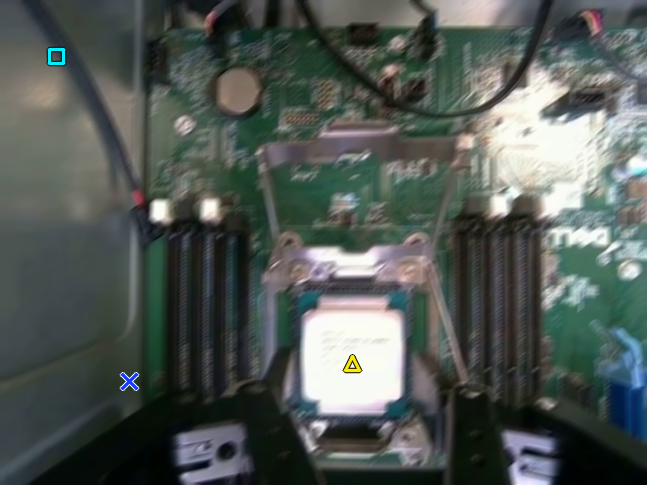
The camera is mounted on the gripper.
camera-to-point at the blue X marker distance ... 17 centimeters
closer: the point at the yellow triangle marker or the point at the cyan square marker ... The point at the cyan square marker
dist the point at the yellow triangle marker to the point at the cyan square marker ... 15 centimeters
